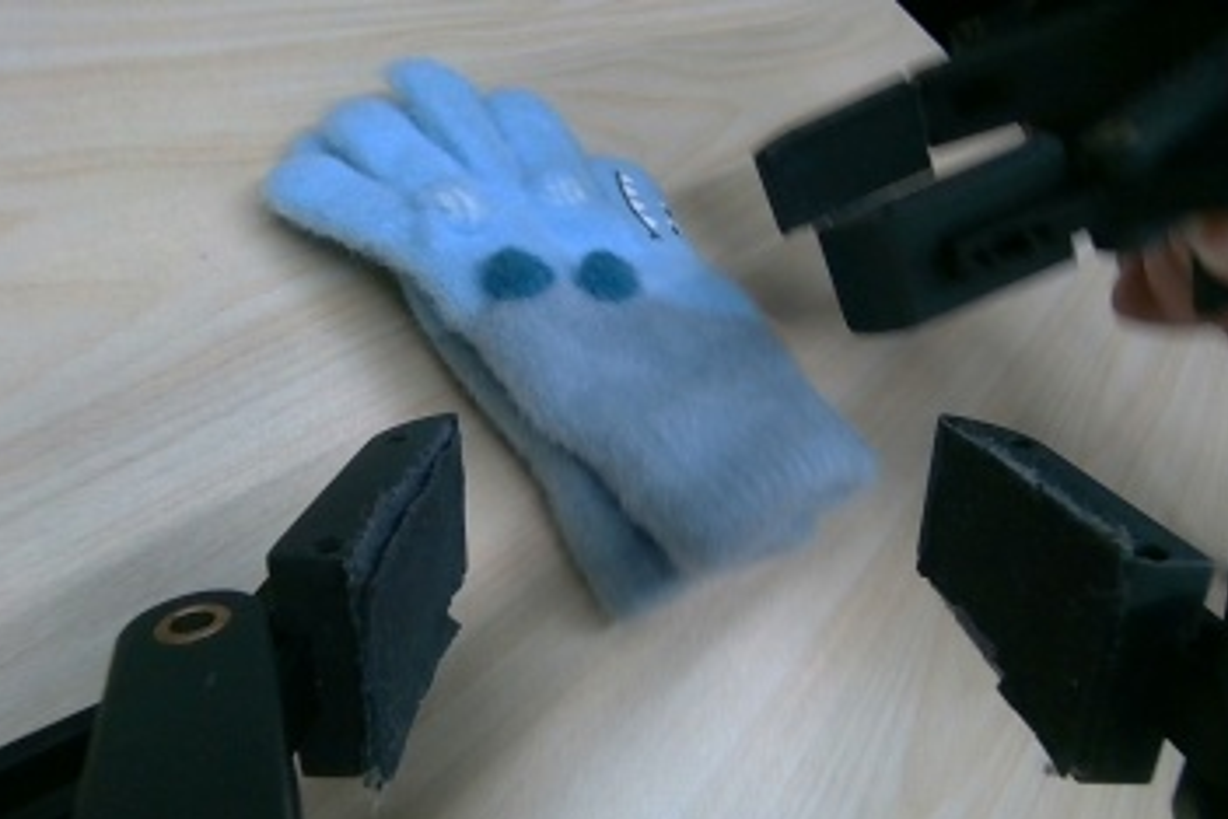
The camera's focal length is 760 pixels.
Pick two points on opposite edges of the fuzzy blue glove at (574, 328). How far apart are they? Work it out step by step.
True size: about 12.5 cm
Edge pixels: (384, 98), (763, 556)
Size in pixels = sqrt((763 - 384)^2 + (556 - 98)^2) = 594 px
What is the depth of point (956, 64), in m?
0.166
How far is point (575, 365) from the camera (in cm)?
13.8
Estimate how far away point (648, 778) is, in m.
0.130
